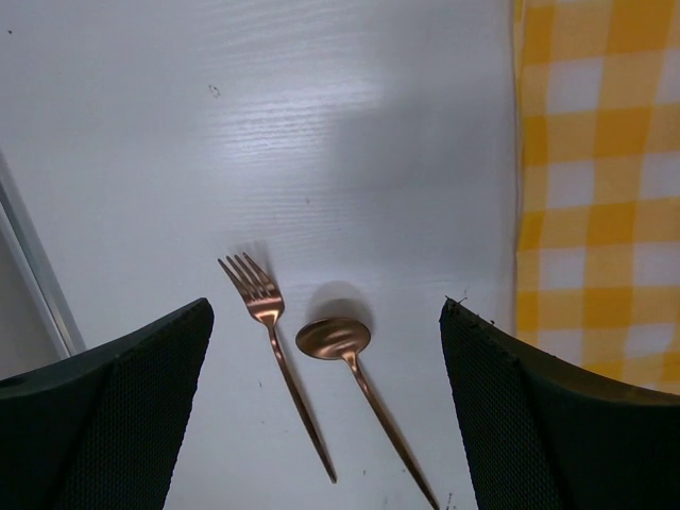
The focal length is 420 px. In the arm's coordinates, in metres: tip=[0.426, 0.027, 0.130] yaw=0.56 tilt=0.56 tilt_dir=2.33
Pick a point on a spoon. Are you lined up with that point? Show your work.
Spoon: pixel (338, 337)
Where the gripper would land: (353, 224)
Error right in the image: about -0.007 m
Error up in the image: about -0.072 m
Image right, in the arm's axes = (cos(yaw), sin(yaw)) = (cos(0.56), sin(0.56)) = (0.847, 0.531)
Image up, in the arm's axes = (-sin(yaw), cos(yaw)) = (-0.531, 0.847)
Move = error right * image right + error up * image up = -0.007 * (0.847, 0.531) + (-0.072) * (-0.531, 0.847) = (0.032, -0.065) m
New position = tip + move = (0.426, 0.027) + (0.032, -0.065) = (0.458, -0.038) m
Distance to move = sqrt(0.032^2 + (-0.065)^2) = 0.072 m
Lined up (within 0.02 m)? 0.072 >= 0.02, so no
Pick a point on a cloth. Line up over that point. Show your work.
Cloth: pixel (598, 61)
Where the gripper would land: (353, 224)
Error right in the image: about 0.121 m
Error up in the image: about 0.092 m
Image right, in the arm's axes = (cos(yaw), sin(yaw)) = (cos(0.56), sin(0.56)) = (0.847, 0.531)
Image up, in the arm's axes = (-sin(yaw), cos(yaw)) = (-0.531, 0.847)
Move = error right * image right + error up * image up = 0.121 * (0.847, 0.531) + 0.092 * (-0.531, 0.847) = (0.054, 0.142) m
New position = tip + move = (0.426, 0.027) + (0.054, 0.142) = (0.480, 0.169) m
Distance to move = sqrt(0.054^2 + 0.142^2) = 0.152 m
Lined up before the move (within 0.02 m)? 0.152 >= 0.02, so no
